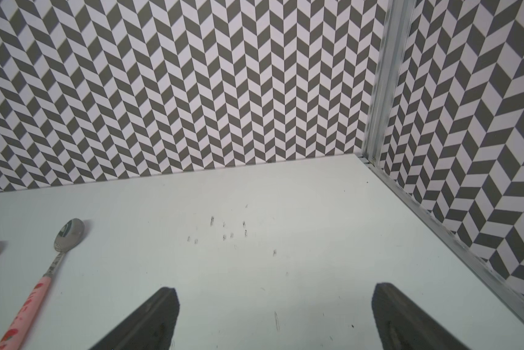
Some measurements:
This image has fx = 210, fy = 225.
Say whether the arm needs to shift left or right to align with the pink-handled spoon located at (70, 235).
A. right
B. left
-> B
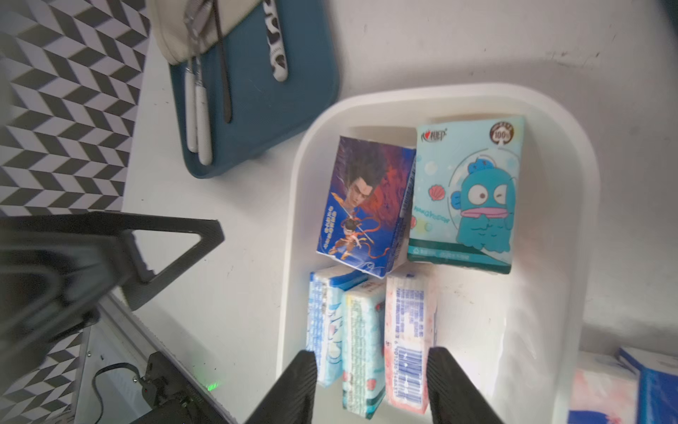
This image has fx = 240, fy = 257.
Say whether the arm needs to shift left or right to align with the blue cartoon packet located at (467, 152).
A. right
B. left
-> A
